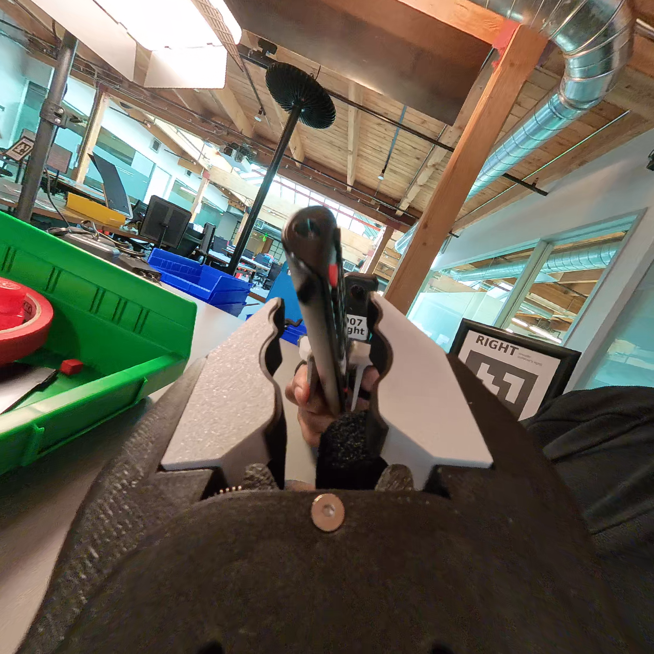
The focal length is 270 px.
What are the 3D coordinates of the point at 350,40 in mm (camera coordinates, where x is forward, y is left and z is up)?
(1868, -159, 1954)

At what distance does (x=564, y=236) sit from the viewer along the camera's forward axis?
2527mm

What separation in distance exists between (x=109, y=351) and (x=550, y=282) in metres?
4.488

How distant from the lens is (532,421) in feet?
1.164

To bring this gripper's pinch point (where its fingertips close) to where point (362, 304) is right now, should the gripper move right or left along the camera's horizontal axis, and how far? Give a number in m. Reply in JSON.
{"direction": "right", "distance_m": 0.043}

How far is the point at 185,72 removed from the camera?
0.546m

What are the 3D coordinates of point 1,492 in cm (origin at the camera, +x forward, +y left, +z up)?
(14.7, 17.4, -8.9)

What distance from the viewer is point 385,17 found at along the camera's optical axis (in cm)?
182.4

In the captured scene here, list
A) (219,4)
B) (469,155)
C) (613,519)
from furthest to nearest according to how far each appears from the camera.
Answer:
1. (469,155)
2. (219,4)
3. (613,519)

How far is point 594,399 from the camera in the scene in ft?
1.057

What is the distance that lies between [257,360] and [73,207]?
2761 millimetres

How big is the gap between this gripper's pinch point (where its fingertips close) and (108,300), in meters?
0.243

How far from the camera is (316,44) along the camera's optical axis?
188.7 centimetres

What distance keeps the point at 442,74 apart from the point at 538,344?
2139 millimetres

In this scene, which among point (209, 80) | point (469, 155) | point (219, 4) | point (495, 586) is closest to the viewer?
point (495, 586)

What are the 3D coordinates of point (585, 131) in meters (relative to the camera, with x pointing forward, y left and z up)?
(2.578, -2.428, 1.839)

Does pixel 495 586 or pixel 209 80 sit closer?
pixel 495 586

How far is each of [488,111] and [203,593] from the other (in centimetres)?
227.2

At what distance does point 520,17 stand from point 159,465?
2.225 m

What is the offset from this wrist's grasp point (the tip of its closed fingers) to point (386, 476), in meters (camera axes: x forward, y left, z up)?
(-0.092, -0.012, -0.049)

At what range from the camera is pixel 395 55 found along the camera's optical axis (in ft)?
6.096

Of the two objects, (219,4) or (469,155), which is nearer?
(219,4)

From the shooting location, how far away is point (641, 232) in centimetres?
176.3

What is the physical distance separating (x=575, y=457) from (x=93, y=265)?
0.508 metres

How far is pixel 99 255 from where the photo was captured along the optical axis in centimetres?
51.1

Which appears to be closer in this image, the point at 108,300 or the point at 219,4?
the point at 108,300

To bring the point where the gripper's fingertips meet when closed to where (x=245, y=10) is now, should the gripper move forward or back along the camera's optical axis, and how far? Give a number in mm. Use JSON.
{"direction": "forward", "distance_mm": 1674}
